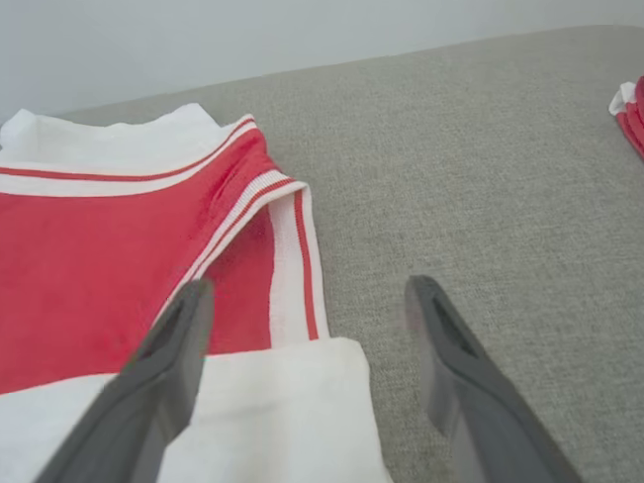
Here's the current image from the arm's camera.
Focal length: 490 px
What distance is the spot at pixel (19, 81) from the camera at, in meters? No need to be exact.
I'd estimate 0.59 meters.
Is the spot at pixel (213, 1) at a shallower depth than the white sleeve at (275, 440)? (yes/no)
No
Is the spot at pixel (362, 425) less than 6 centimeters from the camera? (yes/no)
No
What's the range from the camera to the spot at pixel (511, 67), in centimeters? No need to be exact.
Around 35 centimeters.
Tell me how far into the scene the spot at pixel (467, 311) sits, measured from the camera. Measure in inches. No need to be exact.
It's roughly 7 inches from the lens.
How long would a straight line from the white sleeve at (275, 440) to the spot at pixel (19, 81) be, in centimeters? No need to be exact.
They're about 62 centimeters apart.
